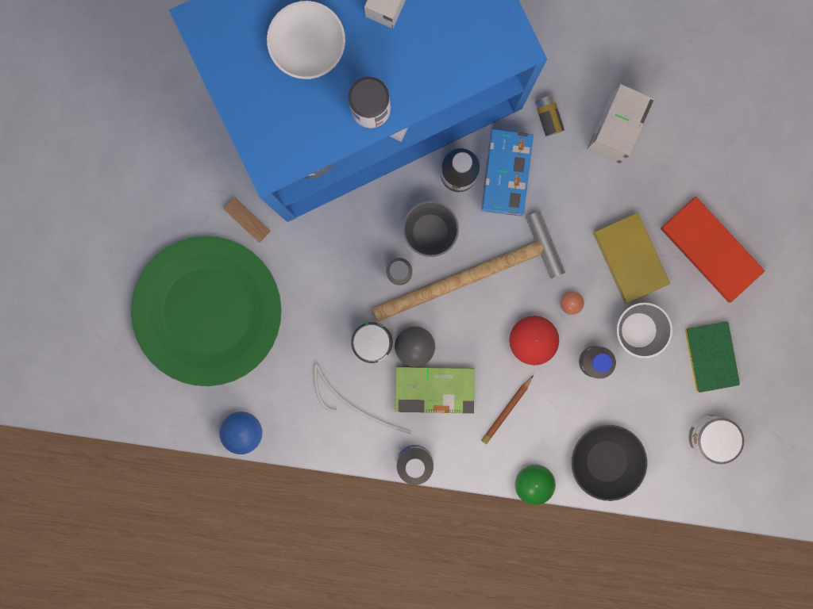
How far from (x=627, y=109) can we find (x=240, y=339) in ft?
2.408

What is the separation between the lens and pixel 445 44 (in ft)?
8.700

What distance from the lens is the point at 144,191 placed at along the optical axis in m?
3.252

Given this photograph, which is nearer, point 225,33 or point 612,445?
point 225,33

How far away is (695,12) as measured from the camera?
3.254 m

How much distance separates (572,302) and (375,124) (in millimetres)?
711

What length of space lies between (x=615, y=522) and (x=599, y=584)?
130 mm

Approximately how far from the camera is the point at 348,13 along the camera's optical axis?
8.703 ft

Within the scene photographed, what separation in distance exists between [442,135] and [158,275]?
521 millimetres

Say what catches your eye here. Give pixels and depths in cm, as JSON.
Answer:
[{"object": "bottle", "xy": [398, 271], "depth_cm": 313.6}, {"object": "box", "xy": [712, 250], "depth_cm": 321.7}]

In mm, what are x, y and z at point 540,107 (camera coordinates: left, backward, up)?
(-219, -3224, 323)

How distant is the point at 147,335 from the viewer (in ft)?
10.609

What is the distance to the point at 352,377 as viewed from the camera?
3.247 m

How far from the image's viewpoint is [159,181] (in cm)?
325.2

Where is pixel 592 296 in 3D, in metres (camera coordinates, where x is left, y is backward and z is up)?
(-0.307, -3.248, 0.012)

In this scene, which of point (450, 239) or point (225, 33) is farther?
point (450, 239)

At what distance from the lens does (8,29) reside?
325.6cm
